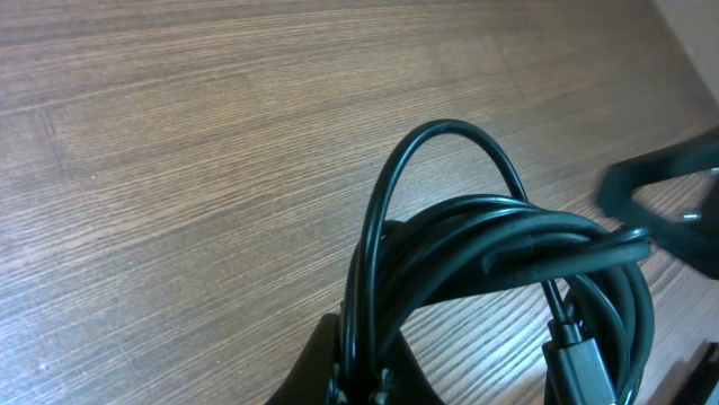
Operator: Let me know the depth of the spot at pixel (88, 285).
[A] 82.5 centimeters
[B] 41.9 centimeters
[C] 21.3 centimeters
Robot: C
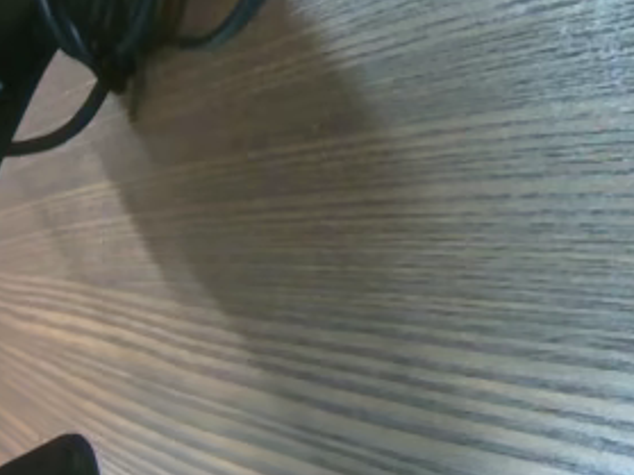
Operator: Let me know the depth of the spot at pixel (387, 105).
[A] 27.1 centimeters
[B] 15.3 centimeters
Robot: B
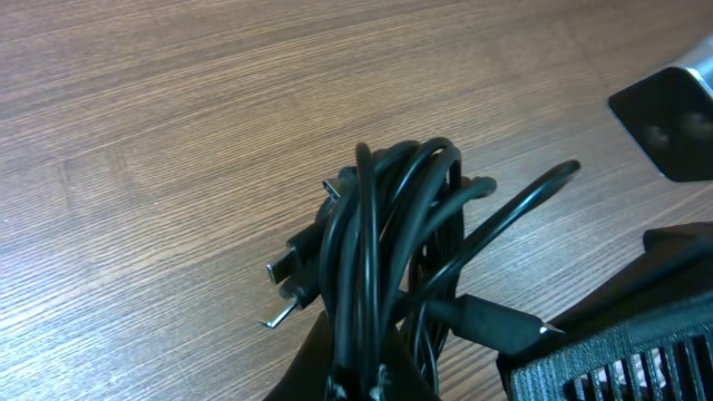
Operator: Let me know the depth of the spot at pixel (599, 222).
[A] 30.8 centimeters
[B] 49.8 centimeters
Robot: A
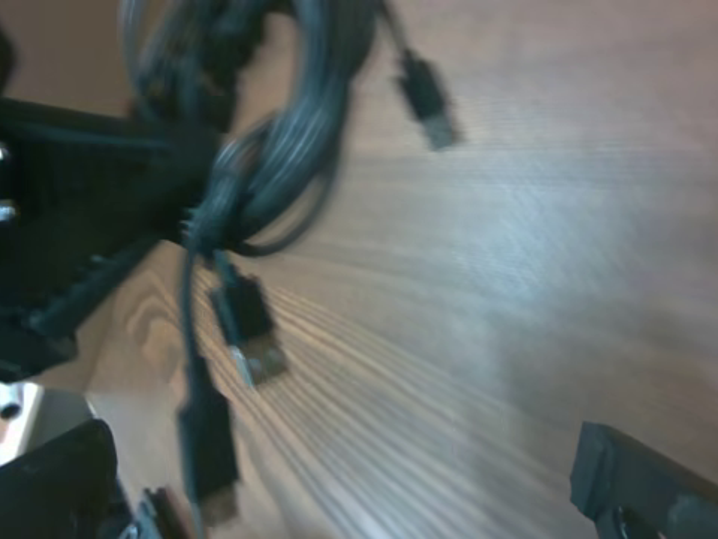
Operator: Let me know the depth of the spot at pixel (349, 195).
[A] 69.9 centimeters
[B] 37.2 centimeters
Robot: B
